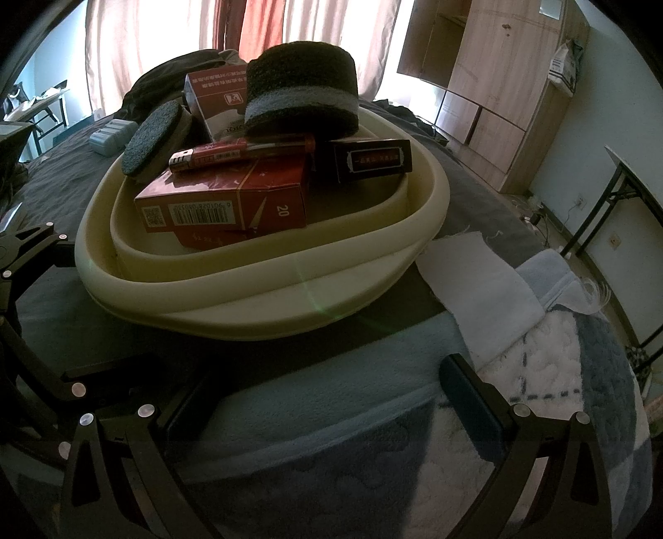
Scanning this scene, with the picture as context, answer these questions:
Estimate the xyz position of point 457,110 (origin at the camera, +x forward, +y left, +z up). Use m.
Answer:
(1.357, -0.878, 1.229)

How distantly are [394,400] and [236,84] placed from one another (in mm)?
227

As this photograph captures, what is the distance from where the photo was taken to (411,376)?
0.102m

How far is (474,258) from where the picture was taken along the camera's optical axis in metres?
0.148

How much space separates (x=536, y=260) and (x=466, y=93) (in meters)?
1.829

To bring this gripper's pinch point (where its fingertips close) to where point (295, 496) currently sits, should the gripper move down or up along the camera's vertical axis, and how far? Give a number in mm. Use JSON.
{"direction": "down", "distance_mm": 35}

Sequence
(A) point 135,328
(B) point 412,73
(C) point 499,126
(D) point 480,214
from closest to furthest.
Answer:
1. (A) point 135,328
2. (D) point 480,214
3. (C) point 499,126
4. (B) point 412,73

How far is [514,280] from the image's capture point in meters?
0.140

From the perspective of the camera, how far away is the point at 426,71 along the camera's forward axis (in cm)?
139.8

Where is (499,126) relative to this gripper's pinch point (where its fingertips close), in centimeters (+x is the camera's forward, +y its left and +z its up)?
(99.1, -103.1, 101.4)

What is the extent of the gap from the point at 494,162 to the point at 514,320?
5.507 feet

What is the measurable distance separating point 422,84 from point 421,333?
229.6cm

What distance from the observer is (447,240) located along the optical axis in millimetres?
156

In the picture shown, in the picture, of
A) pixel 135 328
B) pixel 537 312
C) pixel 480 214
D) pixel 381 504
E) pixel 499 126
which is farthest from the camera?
pixel 499 126

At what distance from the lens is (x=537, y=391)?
0.095 metres

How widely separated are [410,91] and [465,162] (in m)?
0.864

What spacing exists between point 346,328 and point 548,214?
6.493ft

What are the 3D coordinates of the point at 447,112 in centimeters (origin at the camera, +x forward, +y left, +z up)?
(144.2, -83.5, 124.9)

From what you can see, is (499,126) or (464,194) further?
(499,126)

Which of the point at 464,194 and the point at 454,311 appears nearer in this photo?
the point at 454,311

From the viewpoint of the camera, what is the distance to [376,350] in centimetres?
10.7

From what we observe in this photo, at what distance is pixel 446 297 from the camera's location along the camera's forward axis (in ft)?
0.418

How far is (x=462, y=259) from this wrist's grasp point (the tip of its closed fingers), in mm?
96

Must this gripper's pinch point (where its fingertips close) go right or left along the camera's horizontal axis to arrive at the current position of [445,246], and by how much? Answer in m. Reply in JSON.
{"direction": "right", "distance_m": 0.070}

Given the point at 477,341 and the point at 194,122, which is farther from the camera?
the point at 194,122

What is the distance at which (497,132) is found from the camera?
1.159m

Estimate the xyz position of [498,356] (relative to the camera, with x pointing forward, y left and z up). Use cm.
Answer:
(10.9, -8.5, -3.6)
